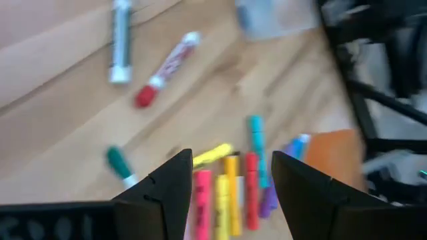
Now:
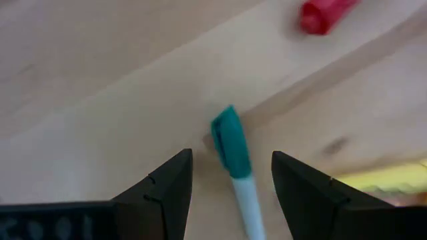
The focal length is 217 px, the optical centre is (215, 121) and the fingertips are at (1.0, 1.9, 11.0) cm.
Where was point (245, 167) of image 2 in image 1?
[128, 171]
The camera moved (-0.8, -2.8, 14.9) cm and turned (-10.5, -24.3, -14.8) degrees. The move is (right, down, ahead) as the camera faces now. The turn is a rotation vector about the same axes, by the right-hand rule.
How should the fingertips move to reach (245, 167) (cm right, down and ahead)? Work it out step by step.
In image 1: (128, 171)
Lens distortion: small
With the camera's turn undone = (128, 171) rotated by (10.5, 24.3, 14.8) degrees = (220, 118)
Shift in y = 118 - 167 = -49 px
Pixels from centre = 118 - 121 = -3 px
Depth = (focal length · move down - pixels from centre · move ahead) / shift = (217 · (-2.8) - (-3) · 14.9) / (-49) = (-607.6 - (-44.7)) / (-49) = -562.9 / (-49) = 11.5 cm
Right of the camera = (x - centre x) · depth / focal length = (245 - 215) · 11.5 / 217 = 1.6 cm
Down from the camera = (y - centre y) · depth / focal length = (167 - 121) · 11.5 / 217 = 2.4 cm
From the fingertips = (right, down, depth) - fingertips = (1.6, 2.4, 11.5) - (1.0, 1.9, 11.0) = (0.6, 0.5, 0.5) cm
Between the fingers? yes
